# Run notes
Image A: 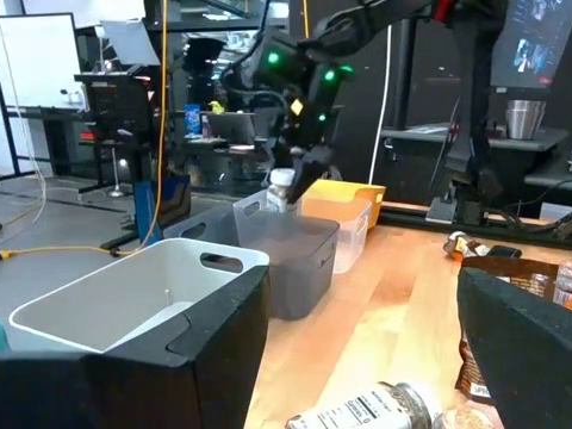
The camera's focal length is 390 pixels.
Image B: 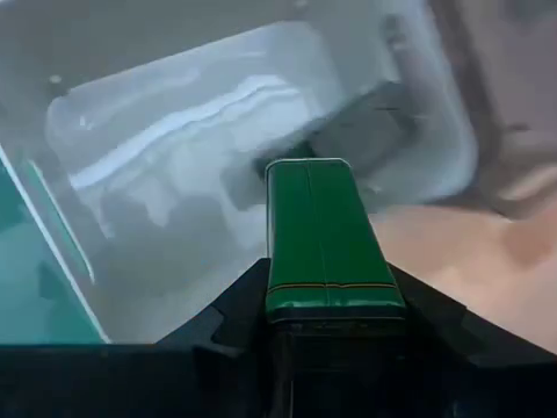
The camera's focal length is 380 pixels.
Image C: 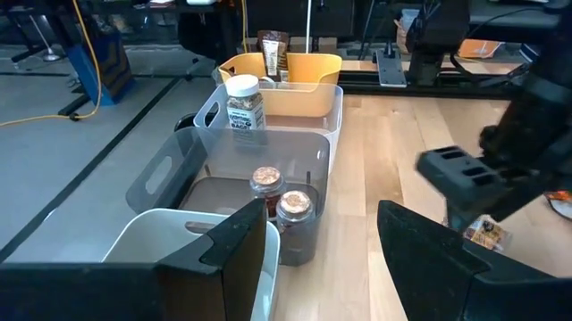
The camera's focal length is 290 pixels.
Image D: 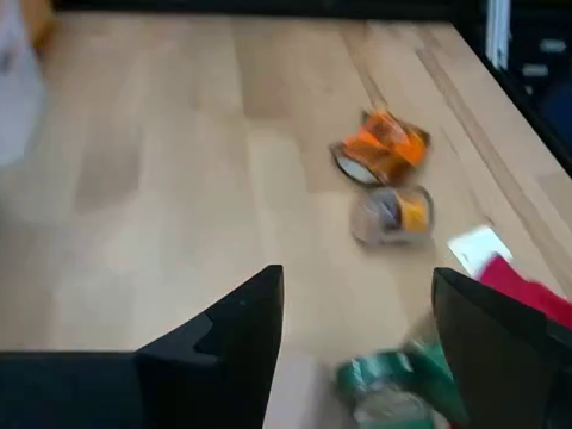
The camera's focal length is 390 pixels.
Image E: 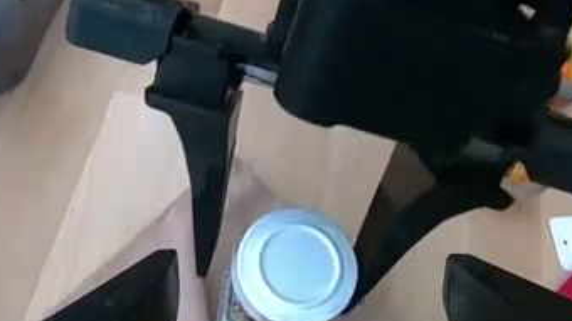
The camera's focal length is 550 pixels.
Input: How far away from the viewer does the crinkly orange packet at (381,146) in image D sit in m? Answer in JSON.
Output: {"estimate_m": 0.34}
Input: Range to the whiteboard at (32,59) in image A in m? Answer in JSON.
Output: {"estimate_m": 3.68}
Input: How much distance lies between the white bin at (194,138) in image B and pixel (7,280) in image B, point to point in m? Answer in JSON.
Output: {"estimate_m": 0.12}
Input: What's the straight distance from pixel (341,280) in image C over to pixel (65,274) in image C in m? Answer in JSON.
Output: {"estimate_m": 0.29}
